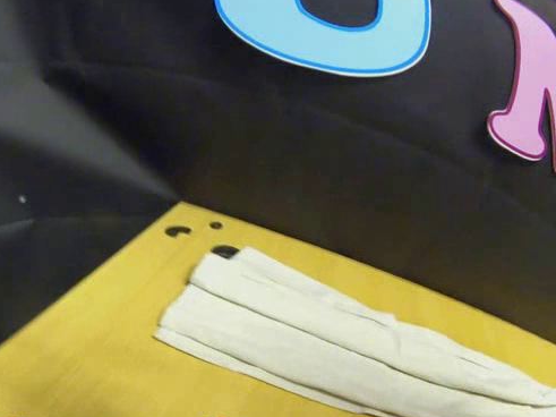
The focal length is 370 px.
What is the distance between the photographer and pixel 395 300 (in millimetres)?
589

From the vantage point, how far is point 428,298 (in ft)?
2.057

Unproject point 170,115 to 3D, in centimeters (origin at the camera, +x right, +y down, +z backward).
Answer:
(-16.5, -17.9, -56.9)

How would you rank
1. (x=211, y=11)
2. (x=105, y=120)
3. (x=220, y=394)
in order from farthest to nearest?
(x=105, y=120) → (x=211, y=11) → (x=220, y=394)

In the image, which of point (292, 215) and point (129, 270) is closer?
point (129, 270)

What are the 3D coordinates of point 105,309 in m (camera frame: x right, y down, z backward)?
(-0.195, 0.134, -0.369)

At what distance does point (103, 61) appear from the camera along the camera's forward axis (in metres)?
0.518

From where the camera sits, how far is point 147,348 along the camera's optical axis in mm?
336

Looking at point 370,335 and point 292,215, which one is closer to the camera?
point 370,335

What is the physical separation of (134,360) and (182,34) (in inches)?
19.89

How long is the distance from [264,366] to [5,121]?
0.606 m

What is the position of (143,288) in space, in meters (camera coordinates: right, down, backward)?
(-0.170, 0.116, -0.429)

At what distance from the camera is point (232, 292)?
460 millimetres

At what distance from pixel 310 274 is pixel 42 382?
435mm

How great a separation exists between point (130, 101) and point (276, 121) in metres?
0.247

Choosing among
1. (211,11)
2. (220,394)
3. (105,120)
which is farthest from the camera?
(105,120)

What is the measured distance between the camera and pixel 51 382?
0.250m

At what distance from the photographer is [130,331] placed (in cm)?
35.2

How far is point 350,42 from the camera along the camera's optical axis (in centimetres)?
44.6

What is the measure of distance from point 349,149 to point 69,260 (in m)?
0.583

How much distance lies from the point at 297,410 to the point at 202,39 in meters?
0.548

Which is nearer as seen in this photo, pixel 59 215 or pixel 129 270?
pixel 129 270

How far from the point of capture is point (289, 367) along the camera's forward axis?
14.53 inches
